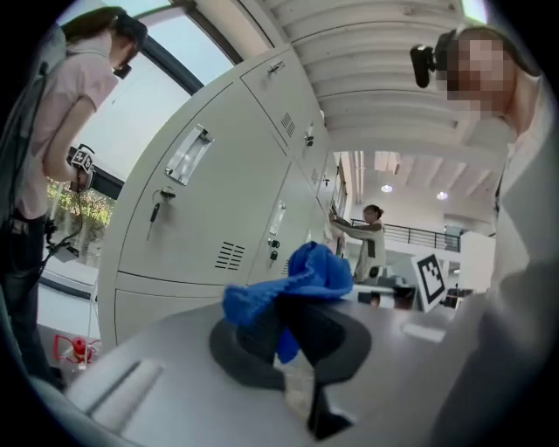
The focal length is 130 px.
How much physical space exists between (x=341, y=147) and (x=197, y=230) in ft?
6.582

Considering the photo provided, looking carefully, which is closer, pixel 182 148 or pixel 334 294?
pixel 334 294

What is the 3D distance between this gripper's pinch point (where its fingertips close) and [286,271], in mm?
425

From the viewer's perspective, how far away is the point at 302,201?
54.2 centimetres

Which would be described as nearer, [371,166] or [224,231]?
[224,231]

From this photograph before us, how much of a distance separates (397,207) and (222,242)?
6904 millimetres

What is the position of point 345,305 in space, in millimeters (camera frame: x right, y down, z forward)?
(42, 54, 73)

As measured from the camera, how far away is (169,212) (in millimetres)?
176

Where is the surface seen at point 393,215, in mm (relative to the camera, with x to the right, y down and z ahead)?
(4983, -372, 4818)

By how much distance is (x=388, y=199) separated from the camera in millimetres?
4945

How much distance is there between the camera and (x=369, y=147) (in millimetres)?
1404

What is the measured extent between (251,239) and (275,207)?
4.99 inches

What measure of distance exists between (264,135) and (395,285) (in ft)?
1.332

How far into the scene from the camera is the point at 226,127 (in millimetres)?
225

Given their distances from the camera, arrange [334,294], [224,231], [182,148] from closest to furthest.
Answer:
[334,294]
[182,148]
[224,231]

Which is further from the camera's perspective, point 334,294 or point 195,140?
point 195,140

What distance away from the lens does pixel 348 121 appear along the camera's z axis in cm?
138.5

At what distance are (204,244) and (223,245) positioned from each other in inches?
1.70

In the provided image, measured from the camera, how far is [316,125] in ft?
1.858

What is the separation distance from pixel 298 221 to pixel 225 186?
1.123 feet

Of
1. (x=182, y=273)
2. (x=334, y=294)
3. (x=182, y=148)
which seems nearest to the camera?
(x=334, y=294)

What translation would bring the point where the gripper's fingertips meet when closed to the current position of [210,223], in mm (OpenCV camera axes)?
(-148, -53, 130)

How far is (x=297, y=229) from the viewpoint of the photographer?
21.18 inches

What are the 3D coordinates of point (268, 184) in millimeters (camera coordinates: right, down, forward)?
(-36, -110, 360)

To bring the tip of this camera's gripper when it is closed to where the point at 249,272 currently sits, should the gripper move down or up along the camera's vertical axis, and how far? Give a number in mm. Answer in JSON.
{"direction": "down", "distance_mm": 84}

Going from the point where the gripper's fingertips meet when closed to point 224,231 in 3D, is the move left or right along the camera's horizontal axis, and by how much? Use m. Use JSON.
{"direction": "left", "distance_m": 0.131}

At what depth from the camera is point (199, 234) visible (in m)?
0.224
